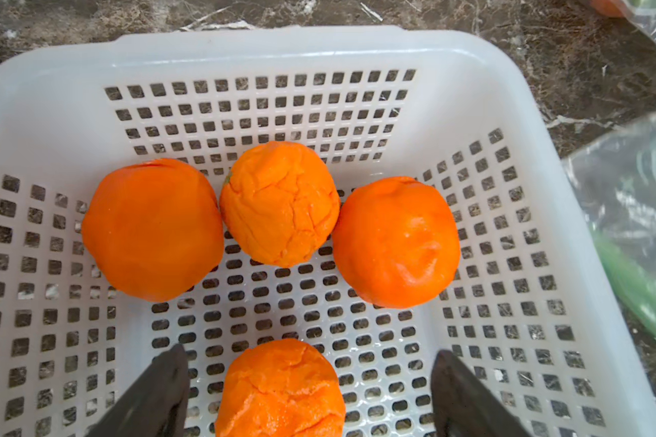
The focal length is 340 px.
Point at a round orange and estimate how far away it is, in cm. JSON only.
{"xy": [395, 233], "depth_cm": 17.7}
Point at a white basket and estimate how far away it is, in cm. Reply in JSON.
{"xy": [27, 345], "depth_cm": 14.4}
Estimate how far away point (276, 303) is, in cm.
22.2
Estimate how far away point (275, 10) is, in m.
0.309
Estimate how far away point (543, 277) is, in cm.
16.5
